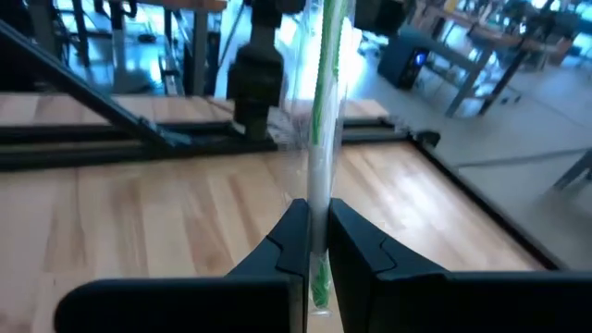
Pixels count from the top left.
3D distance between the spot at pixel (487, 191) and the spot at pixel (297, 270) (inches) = 100.3
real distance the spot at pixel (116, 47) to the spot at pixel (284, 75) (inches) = 88.6
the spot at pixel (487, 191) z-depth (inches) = 85.6
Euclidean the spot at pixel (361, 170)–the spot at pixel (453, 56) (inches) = 122.9
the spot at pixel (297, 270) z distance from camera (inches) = 2.3
